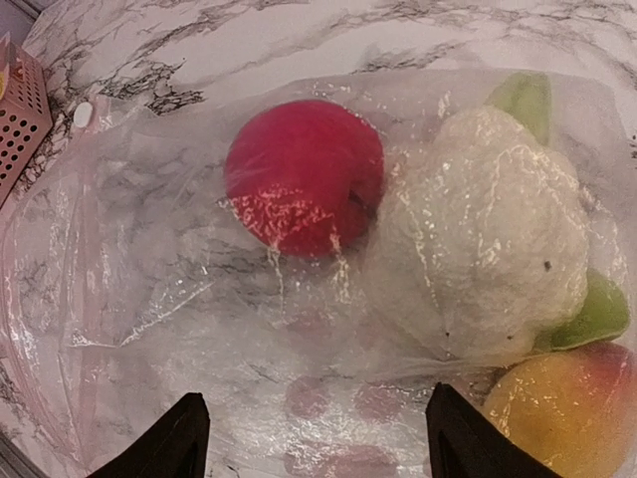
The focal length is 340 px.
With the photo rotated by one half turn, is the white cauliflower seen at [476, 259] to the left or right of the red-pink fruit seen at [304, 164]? left
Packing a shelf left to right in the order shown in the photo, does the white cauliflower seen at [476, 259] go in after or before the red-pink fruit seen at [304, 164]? after
